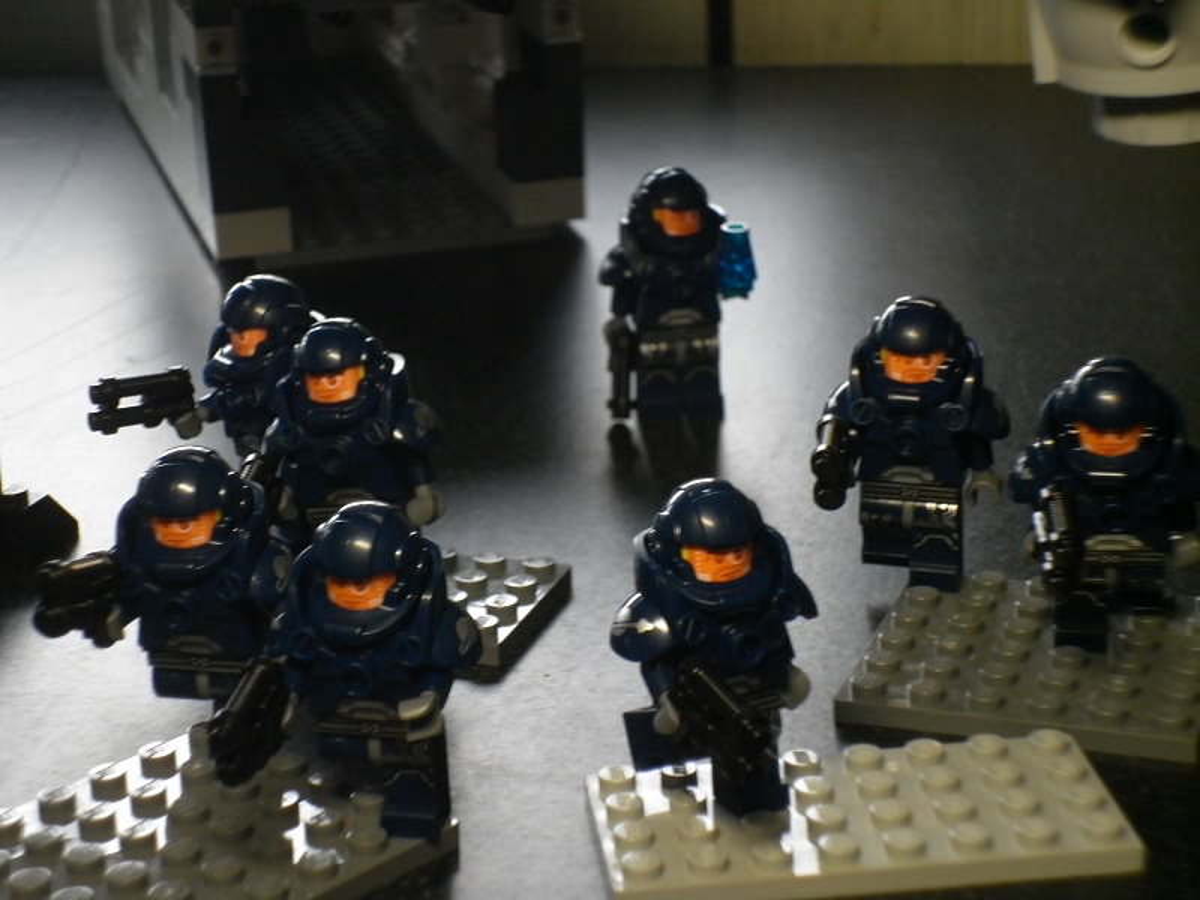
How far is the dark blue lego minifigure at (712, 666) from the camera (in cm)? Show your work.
Edge pixels: (713, 477), (654, 768)
True size ≈ 3.7 cm
Apparent size = √((713 - 654)² + (768 - 477)²) = 297 px
Focal length ≈ 3040 px
Depth = focal length × true size / apparent size = 3040 × 3.7 / 297 = 37.9 cm
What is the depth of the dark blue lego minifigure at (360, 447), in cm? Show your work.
Edge pixels: (308, 330), (308, 541)
True size ≈ 3.0 cm
Apparent size = 541 - 330 = 211 px
Depth = focal length × true size / apparent size = 3040 × 3.0 / 211 = 43.2 cm
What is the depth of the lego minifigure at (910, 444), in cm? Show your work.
Edge pixels: (959, 322), (862, 561)
True size ≈ 3.7 cm
Apparent size = √((959 - 862)² + (561 - 322)²) = 258 px
Depth = focal length × true size / apparent size = 3040 × 3.7 / 258 = 43.6 cm
